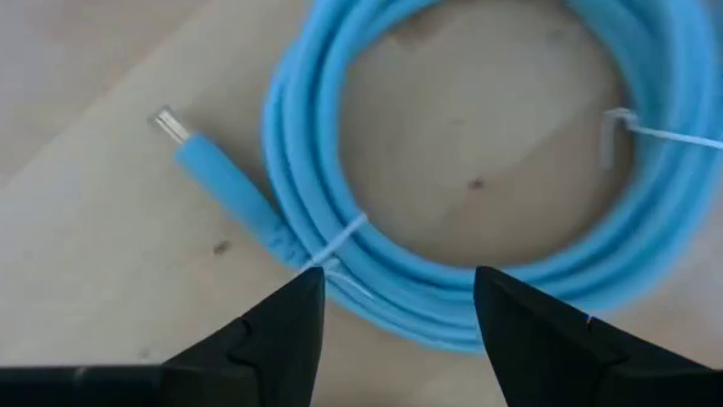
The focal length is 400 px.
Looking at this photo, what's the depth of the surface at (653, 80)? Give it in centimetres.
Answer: Somewhere near 11.5 centimetres.
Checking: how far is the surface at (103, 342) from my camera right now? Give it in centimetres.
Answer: Its depth is about 13.6 centimetres.
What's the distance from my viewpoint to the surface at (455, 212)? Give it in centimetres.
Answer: 13.0 centimetres.
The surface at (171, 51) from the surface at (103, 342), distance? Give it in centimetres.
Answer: My estimate is 10.1 centimetres.
